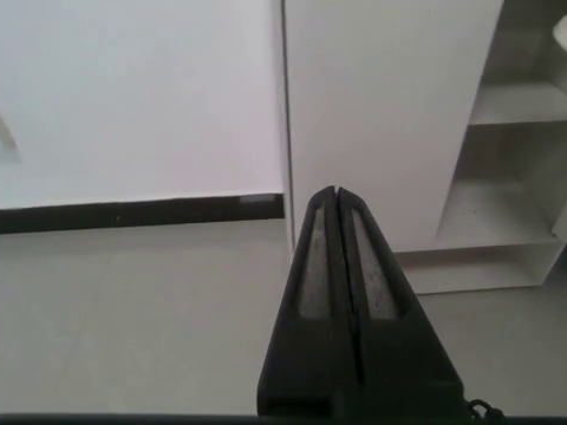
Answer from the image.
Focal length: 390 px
Q1. Given point (x=490, y=141) and point (x=424, y=122), return the one closer to the camera.
A1. The nearer one is point (x=424, y=122).

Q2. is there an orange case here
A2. No.

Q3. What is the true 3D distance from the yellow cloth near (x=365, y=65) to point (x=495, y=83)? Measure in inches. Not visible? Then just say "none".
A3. none

